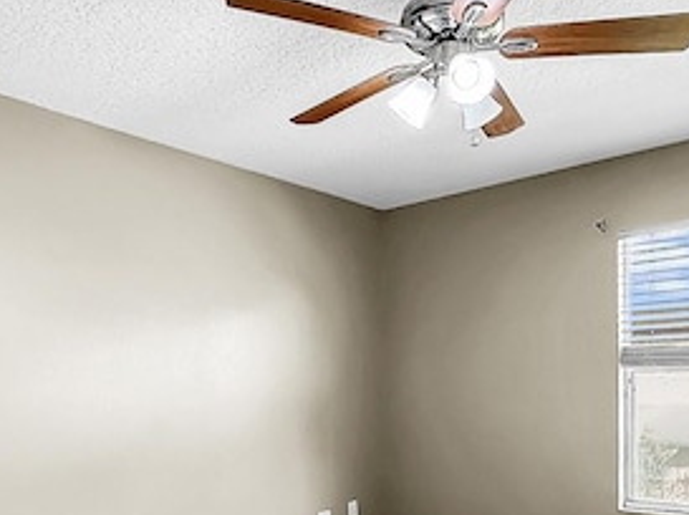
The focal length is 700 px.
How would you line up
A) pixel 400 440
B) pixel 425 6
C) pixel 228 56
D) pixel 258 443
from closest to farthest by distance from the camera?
pixel 425 6 → pixel 228 56 → pixel 258 443 → pixel 400 440

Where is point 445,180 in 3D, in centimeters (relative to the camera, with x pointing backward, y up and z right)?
(-442, 43, 60)

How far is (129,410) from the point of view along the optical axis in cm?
339

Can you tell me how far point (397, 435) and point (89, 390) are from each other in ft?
7.40

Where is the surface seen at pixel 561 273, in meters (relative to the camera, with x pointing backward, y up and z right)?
(-4.15, -0.12, 1.25)

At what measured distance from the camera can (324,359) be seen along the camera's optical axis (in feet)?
14.7

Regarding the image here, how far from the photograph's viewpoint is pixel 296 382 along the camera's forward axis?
4276 mm

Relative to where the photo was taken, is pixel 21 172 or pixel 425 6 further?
pixel 21 172

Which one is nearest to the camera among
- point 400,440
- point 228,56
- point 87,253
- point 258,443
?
point 228,56

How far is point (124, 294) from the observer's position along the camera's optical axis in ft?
11.4

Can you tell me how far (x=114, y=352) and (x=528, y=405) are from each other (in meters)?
2.39

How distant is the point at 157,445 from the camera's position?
348cm

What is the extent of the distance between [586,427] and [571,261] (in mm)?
956

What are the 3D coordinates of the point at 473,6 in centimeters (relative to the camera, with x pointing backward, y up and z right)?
(-197, 62, 33)

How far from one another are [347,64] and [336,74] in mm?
94

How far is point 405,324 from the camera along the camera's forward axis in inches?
190

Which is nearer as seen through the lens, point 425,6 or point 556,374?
point 425,6

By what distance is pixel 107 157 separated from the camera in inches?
139

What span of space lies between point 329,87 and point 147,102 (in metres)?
0.82

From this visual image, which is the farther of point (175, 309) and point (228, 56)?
point (175, 309)

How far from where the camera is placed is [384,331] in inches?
194

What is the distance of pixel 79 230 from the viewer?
132 inches

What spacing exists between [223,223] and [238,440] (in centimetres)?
122
